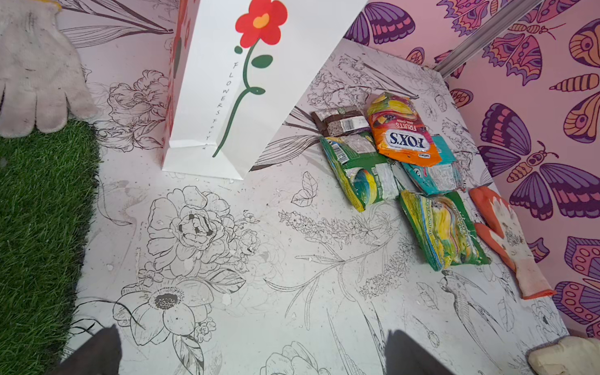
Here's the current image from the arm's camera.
Q1. Report the depth value at pixel <506, 108>. Tell me briefly.
A1. Somewhere near 822 millimetres.

Q2. How do pixel <287, 234> and pixel <318, 174> compare, which is closer to the camera? Tell me briefly.
A2. That's pixel <287, 234>.

Q3. Kindly provide the distance between pixel <115, 305> and pixel <561, 345>. Tell me briefly.
A3. approx 765 millimetres

Q4. What depth does the camera see pixel <139, 351> at? Tell me briefly.
A4. Maybe 239 millimetres.

